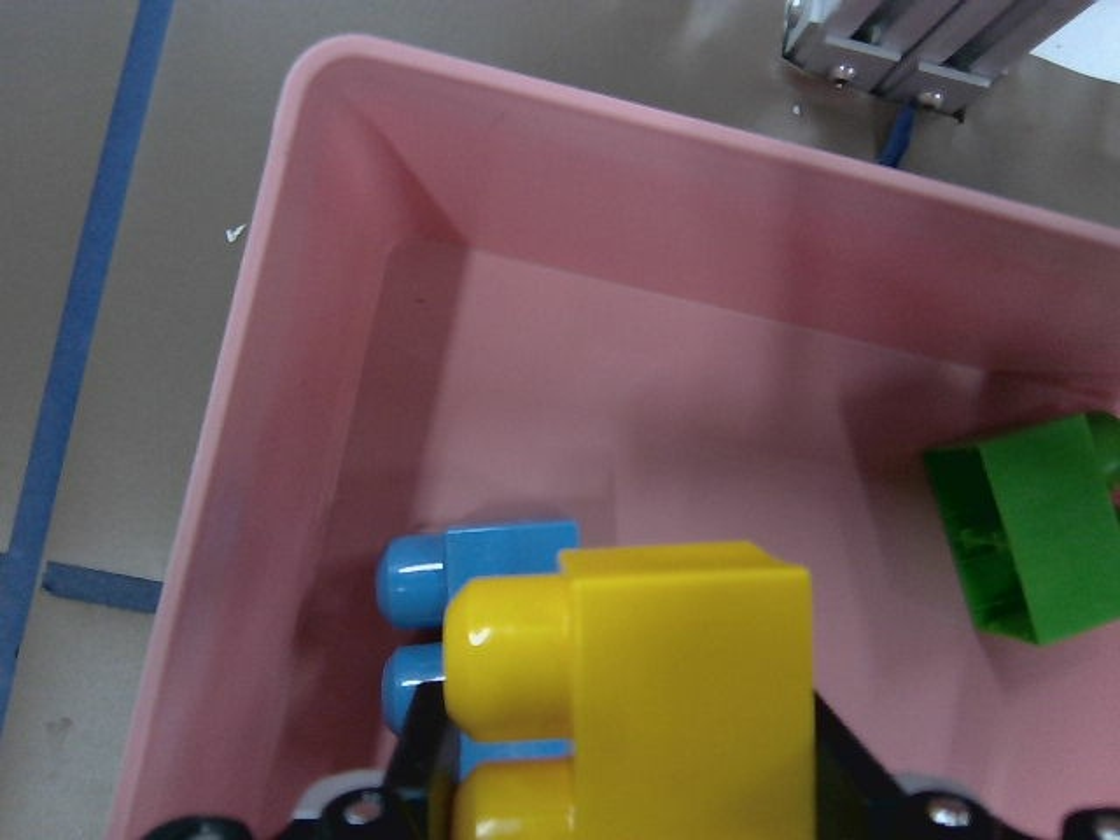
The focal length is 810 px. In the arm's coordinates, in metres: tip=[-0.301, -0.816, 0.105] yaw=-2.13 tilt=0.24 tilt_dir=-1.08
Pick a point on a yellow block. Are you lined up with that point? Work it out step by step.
Yellow block: at (662, 657)
Going straight down, the gripper lands at: (627, 714)
Error right in the image ~ 0.002 m
Error up in the image ~ 0.015 m
Image right, in the arm's axes = (cos(yaw), sin(yaw)) = (cos(-2.13), sin(-2.13)) = (-0.531, -0.848)
Image up, in the arm's axes = (-sin(yaw), cos(yaw)) = (0.848, -0.531)
Move = error right * image right + error up * image up = 0.002 * (-0.531, -0.848) + 0.015 * (0.848, -0.531) = (0.012, -0.010) m
Target = tip + move = (-0.301, -0.816) + (0.012, -0.010) = (-0.289, -0.826) m
Distance to move = sqrt(0.012**2 + (-0.010)**2) = 0.016 m
Lined up (within 0.02 m)? 0.016 < 0.02, so yes
